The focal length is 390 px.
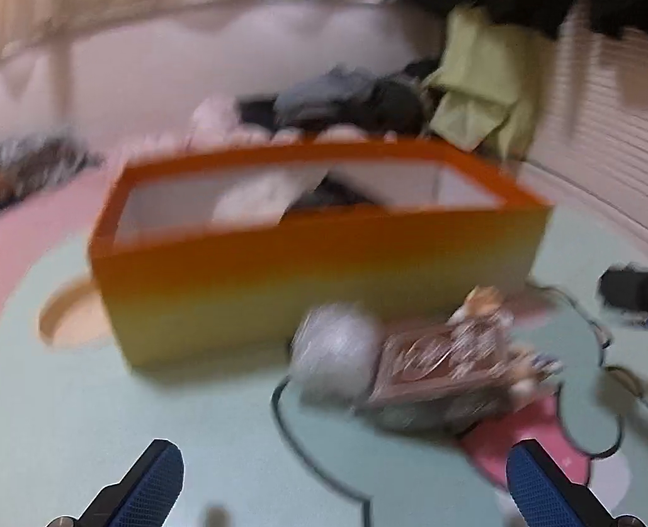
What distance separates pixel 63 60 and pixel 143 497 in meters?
1.525

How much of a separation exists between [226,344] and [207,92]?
4.297ft

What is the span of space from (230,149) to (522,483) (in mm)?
244

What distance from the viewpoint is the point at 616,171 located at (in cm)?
73.2

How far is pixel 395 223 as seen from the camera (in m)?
0.168

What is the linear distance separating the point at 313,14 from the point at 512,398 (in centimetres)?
144.4

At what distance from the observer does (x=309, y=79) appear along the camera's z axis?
4.328 ft

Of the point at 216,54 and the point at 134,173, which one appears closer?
the point at 134,173

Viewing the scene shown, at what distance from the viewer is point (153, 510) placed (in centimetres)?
8.0

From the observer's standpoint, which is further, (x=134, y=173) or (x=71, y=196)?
(x=71, y=196)

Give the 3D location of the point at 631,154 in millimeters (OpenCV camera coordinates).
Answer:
(703, -295, 675)

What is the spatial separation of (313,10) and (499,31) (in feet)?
2.159

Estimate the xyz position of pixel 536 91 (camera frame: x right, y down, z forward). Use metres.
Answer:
(0.593, -0.526, 0.927)

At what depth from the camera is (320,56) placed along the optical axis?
4.223 ft

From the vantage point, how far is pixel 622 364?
17.8 cm

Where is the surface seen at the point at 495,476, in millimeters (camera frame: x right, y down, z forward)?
(67, 81, 124)

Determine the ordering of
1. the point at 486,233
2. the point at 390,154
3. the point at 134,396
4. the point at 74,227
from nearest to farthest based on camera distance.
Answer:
the point at 134,396 < the point at 486,233 < the point at 390,154 < the point at 74,227

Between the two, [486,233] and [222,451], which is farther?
[486,233]

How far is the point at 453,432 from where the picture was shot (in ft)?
0.470

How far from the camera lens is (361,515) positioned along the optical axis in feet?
0.370

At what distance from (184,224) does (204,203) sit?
2.0 cm

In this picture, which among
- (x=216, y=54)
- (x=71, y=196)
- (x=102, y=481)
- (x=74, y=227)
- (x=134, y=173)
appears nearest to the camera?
(x=102, y=481)

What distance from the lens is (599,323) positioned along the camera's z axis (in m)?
0.210
